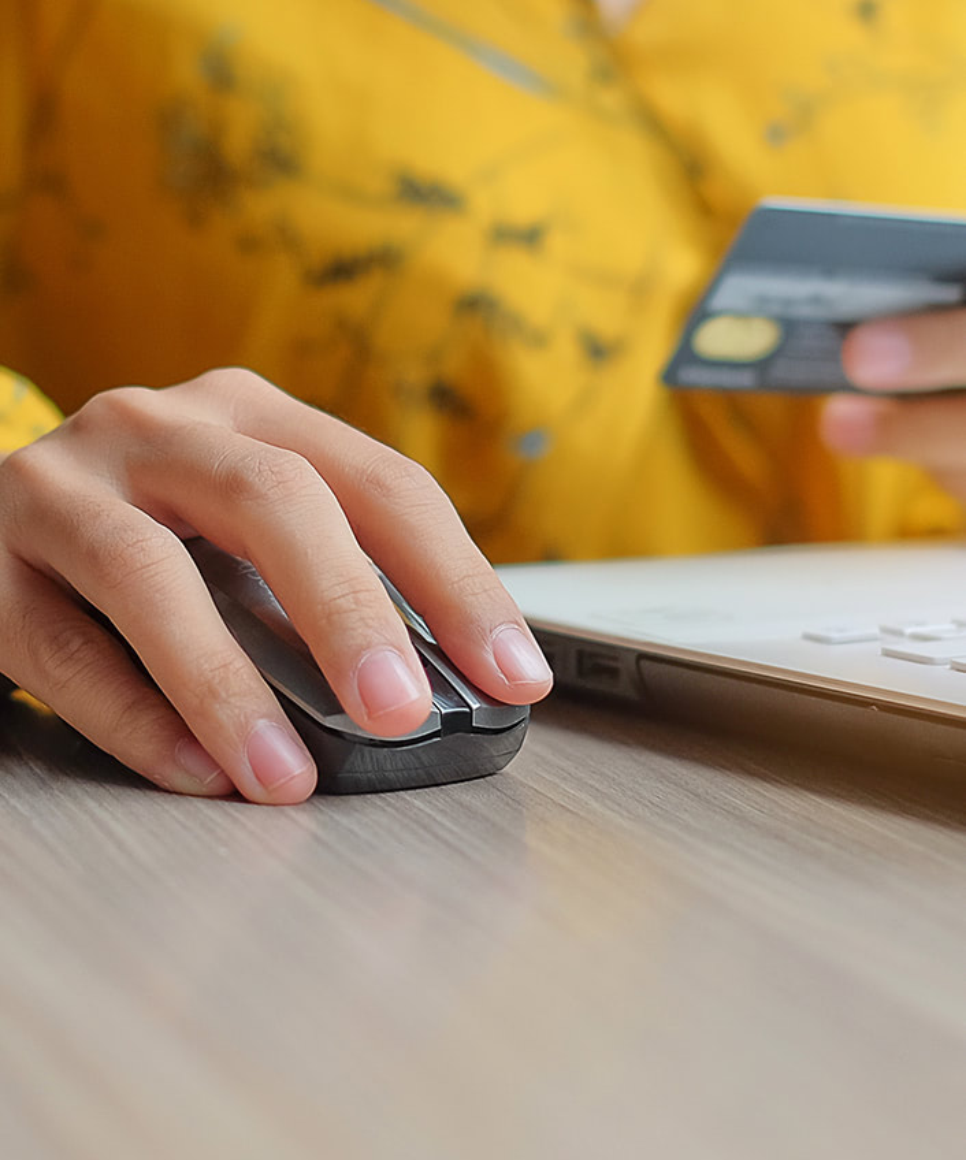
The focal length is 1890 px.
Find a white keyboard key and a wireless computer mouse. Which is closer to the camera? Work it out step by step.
White keyboard key: pixel (842, 634), depth ≈ 40.3 cm
Wireless computer mouse: pixel (320, 714), depth ≈ 35.9 cm
Depths: 35.9 < 40.3
Closer: wireless computer mouse
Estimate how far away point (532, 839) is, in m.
0.340
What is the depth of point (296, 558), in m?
0.369
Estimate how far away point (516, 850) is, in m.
0.334
